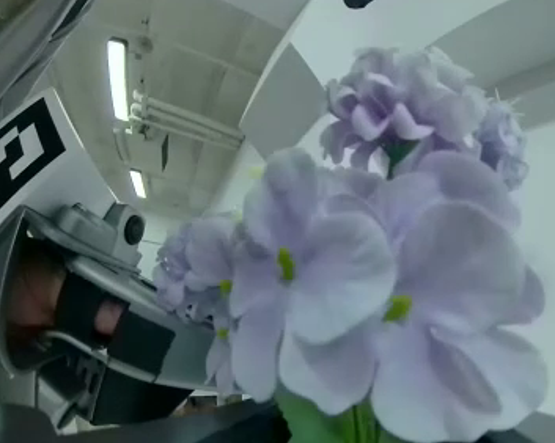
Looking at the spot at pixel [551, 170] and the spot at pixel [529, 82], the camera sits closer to the spot at pixel [551, 170].
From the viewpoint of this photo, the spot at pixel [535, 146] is 24 cm away.
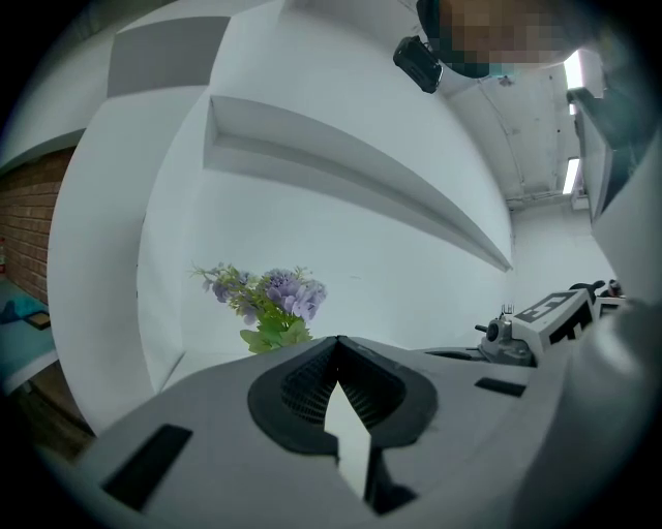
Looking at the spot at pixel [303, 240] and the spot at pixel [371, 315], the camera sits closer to the spot at pixel [303, 240].
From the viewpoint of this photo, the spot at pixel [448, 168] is 49 cm away.
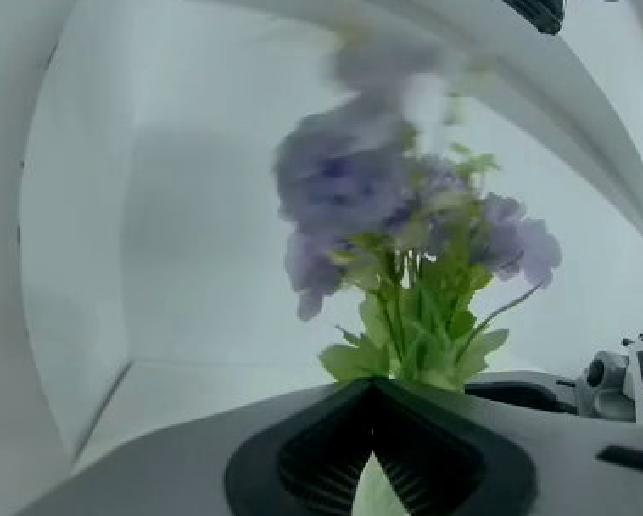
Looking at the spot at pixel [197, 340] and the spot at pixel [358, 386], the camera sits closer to the spot at pixel [358, 386].
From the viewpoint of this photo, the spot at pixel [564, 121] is 50 cm away.
